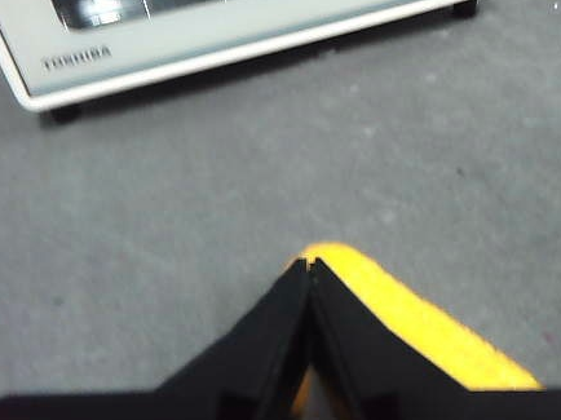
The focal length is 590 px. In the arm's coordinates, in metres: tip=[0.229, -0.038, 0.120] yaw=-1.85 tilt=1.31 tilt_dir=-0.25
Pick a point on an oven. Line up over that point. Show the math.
Oven: pixel (208, 36)
Where the gripper would land: below the picture
Error right in the picture ≈ -0.075 m
Error up in the picture ≈ 0.288 m
Picture right, in the arm's axes = (cos(yaw), sin(yaw)) = (cos(-1.85), sin(-1.85)) = (-0.276, -0.961)
Picture up, in the arm's axes = (-sin(yaw), cos(yaw)) = (0.961, -0.276)
Move = error right × picture right + error up × picture up = -0.075 × (-0.276, -0.961) + 0.288 × (0.961, -0.276) = (0.297, -0.007) m
New position = tip + move = (0.229, -0.038) + (0.297, -0.007) = (0.526, -0.045) m
Distance to move = √(0.297² + (-0.007)²) = 0.297 m
Lined up before the move (within 0.02 m)? 0.297 ≥ 0.02, so no
